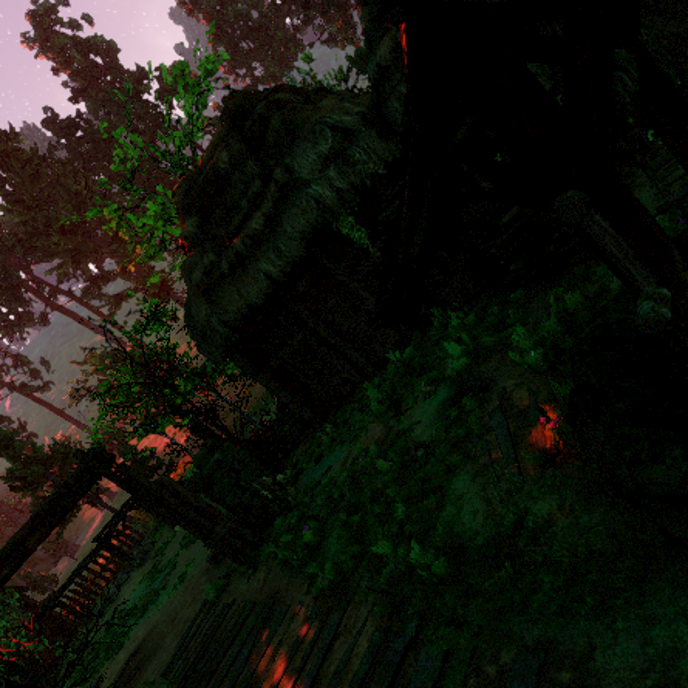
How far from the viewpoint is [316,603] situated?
20.3 feet

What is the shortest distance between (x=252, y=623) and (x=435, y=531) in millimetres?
3981

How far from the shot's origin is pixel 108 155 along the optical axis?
50443mm

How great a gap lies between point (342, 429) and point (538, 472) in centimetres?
687

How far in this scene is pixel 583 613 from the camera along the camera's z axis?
9.40ft

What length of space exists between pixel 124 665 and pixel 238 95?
13.5 meters

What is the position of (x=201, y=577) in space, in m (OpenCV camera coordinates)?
(-3.37, 5.67, 12.01)

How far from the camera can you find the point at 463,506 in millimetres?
4852

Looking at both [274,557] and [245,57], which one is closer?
[274,557]

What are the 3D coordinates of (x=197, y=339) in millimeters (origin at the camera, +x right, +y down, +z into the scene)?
(-3545, -57, 12733)

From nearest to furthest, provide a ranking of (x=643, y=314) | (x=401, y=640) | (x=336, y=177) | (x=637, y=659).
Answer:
(x=643, y=314) → (x=637, y=659) → (x=401, y=640) → (x=336, y=177)

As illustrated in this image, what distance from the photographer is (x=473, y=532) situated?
4.44 m

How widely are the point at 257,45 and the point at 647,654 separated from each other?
5796 cm

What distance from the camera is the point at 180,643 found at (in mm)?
9645

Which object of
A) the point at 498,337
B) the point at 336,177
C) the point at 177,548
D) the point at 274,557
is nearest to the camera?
the point at 498,337

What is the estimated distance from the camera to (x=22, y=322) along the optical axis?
56991mm

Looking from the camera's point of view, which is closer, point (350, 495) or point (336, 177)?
point (350, 495)

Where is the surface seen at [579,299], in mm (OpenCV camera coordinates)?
(2643, -491, 5322)

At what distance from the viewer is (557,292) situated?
6329 millimetres

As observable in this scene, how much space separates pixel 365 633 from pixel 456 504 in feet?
5.22

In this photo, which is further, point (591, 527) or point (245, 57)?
point (245, 57)

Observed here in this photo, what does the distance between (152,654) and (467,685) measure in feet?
32.9

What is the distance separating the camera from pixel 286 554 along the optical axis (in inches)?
290
